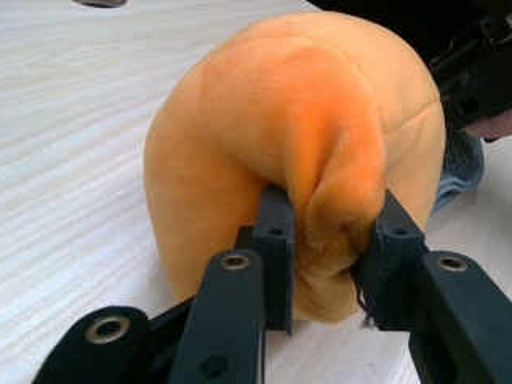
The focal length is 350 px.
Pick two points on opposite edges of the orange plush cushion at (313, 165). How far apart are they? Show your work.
Actual span ≈ 9.3 cm
Opposite edges: (145, 141), (435, 183)
Span in pixels = √((435 − 145)² + (183 − 141)²) = 293 px
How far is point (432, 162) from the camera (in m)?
0.108
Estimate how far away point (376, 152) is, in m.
0.080
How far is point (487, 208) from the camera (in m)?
0.263
